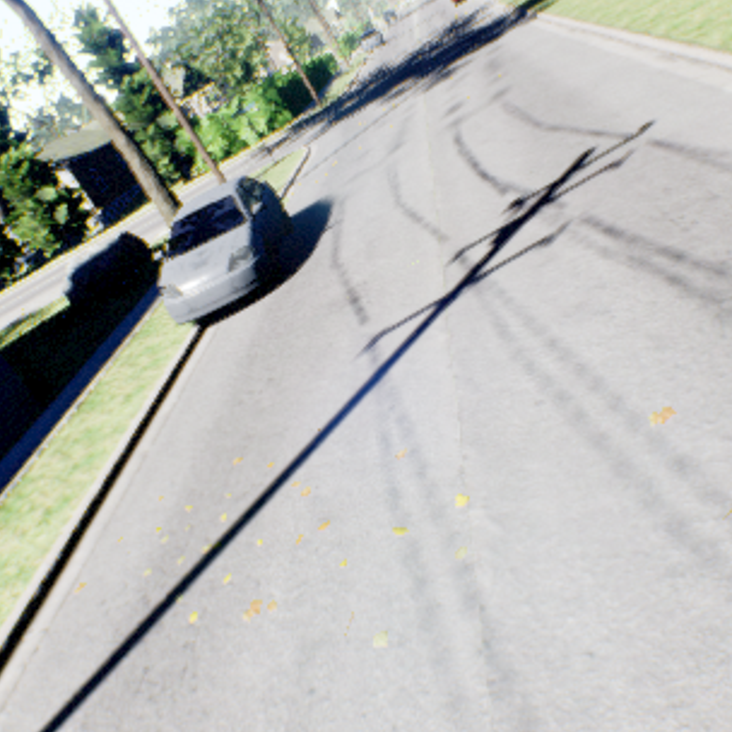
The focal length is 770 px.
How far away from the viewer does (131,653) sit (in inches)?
235

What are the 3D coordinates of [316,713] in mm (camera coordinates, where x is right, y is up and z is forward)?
(-270, -1863, 4452)

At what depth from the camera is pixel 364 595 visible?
5.04 metres

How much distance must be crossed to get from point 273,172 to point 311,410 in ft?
64.2

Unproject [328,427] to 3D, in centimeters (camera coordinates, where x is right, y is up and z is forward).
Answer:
(-35, -53, 732)

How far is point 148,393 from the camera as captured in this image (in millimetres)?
11085

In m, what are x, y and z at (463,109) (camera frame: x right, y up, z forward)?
(2.29, 6.10, 17.57)

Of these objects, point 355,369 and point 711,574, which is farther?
point 355,369

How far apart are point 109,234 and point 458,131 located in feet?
95.4

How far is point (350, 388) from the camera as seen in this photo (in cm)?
777

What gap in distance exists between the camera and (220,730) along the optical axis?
15.6ft

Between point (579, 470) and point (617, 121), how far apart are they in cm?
732

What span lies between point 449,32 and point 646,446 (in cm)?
3846

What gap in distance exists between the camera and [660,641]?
3655 mm

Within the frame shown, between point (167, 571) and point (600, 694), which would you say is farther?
point (167, 571)

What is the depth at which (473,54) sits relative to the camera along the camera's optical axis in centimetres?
2560

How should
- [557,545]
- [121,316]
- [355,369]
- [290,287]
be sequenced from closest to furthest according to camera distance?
[557,545] → [355,369] → [290,287] → [121,316]

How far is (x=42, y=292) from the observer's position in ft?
109

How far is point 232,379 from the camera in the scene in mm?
10017

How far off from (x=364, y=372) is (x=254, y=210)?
647 cm

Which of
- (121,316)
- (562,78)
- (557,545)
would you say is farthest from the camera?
(121,316)

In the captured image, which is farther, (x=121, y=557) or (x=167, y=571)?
(x=121, y=557)

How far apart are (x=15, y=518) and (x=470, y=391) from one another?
6.18 metres
